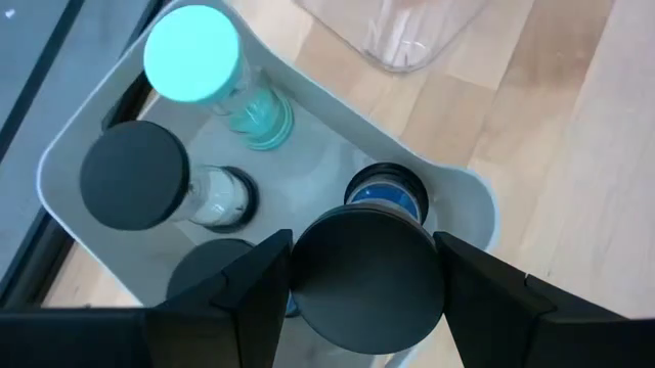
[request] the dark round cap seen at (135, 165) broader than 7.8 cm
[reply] No.
